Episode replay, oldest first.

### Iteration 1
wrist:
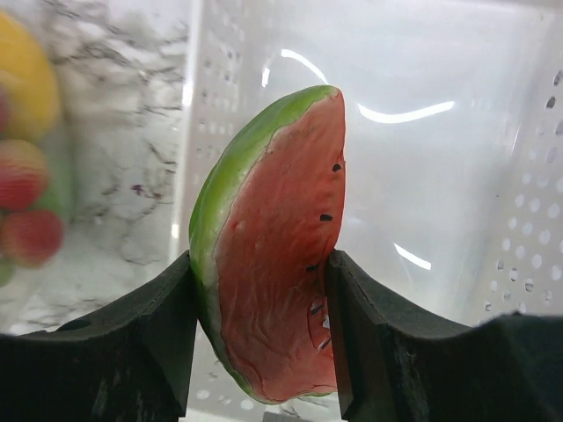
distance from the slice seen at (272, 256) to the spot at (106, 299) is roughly 24.3 cm
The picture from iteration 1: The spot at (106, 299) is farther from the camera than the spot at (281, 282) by 17.4 cm.

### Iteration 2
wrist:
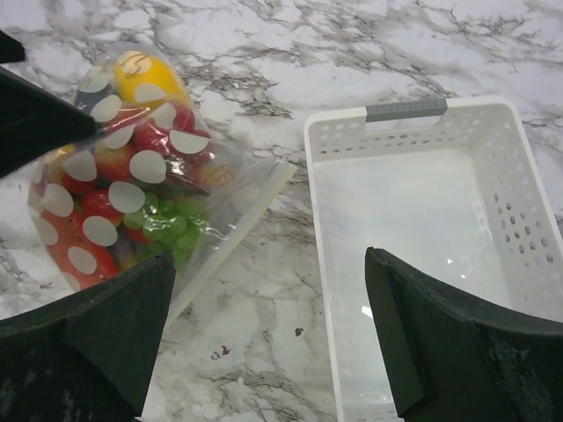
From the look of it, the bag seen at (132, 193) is 28.3 cm from the camera.
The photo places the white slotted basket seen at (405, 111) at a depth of 33.8 cm.
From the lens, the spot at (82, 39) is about 49.9 cm away.
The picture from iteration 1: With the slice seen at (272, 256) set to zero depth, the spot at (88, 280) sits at 17.9 cm.
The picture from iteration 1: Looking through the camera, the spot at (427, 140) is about 23.8 cm away.
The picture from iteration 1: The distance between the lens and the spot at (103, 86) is 25.9 cm.
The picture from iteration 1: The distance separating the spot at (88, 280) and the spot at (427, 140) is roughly 29.5 cm.
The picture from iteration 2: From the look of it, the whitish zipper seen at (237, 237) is 28.4 cm from the camera.
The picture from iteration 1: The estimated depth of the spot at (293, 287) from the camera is 12.6 cm.
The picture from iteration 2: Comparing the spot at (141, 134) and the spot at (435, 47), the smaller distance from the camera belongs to the spot at (141, 134).
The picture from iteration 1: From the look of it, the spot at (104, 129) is 26.5 cm from the camera.
